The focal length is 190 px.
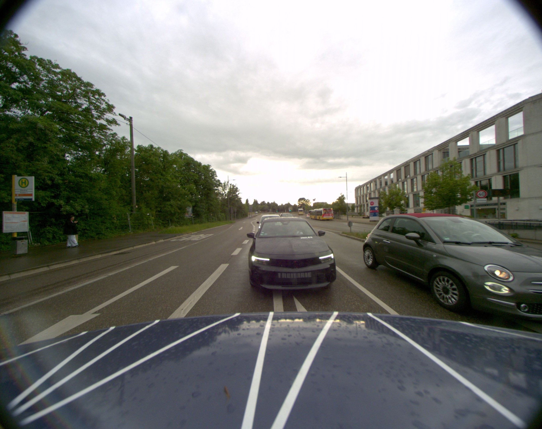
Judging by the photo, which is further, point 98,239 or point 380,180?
point 380,180

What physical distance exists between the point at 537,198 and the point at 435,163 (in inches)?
755

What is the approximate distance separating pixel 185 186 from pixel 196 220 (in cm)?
603

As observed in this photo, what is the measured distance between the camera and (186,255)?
28.6 feet

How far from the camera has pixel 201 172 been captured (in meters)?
36.4

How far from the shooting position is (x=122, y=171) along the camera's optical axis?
1753 cm

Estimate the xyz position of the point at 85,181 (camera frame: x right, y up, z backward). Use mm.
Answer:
(-12049, 2236, -12286)

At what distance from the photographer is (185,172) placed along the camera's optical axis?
3287 cm

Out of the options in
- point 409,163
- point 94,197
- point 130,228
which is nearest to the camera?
point 94,197

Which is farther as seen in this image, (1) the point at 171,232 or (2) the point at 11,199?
(1) the point at 171,232

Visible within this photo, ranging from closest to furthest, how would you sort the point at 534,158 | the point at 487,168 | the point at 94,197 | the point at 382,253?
the point at 382,253 → the point at 94,197 → the point at 534,158 → the point at 487,168

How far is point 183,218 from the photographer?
27.6 m

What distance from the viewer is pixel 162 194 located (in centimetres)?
2491

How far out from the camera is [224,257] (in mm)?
7835

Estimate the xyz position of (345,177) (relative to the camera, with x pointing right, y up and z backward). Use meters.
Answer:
(15.65, 8.39, -40.52)

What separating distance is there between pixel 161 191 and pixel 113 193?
12362mm

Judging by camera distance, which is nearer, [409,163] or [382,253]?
[382,253]

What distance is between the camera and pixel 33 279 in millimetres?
5998

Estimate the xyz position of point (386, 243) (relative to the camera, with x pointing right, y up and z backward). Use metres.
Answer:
(2.71, -0.62, -4.49)

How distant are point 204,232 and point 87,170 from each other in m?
10.7

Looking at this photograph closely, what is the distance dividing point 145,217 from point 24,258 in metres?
12.1

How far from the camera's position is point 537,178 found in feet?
76.1

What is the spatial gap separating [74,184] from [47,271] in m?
8.91
